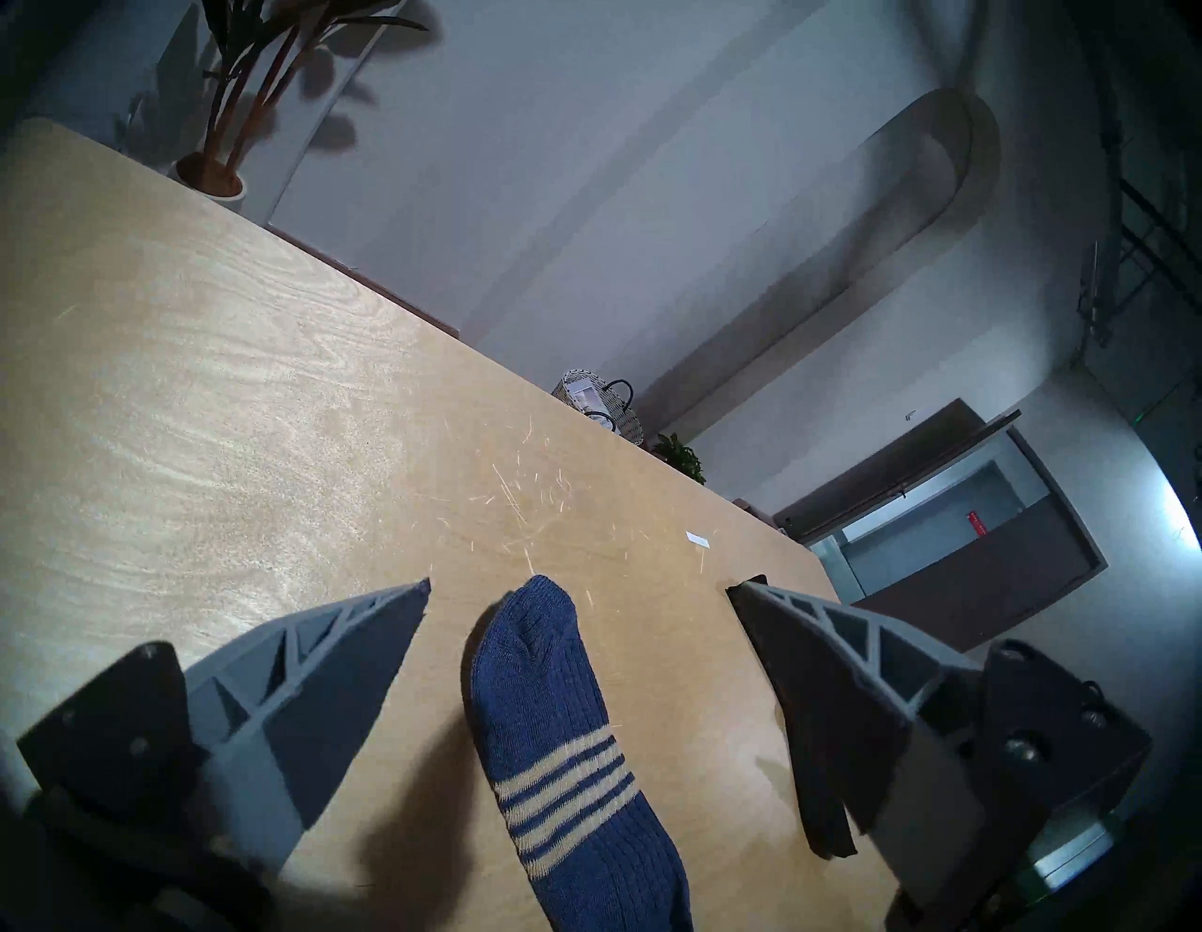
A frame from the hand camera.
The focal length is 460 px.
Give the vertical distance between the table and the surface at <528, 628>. 22 millimetres
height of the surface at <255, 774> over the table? 107 millimetres
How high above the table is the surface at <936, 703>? 179 millimetres
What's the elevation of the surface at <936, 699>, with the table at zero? 179 millimetres
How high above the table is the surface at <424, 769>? 0 millimetres
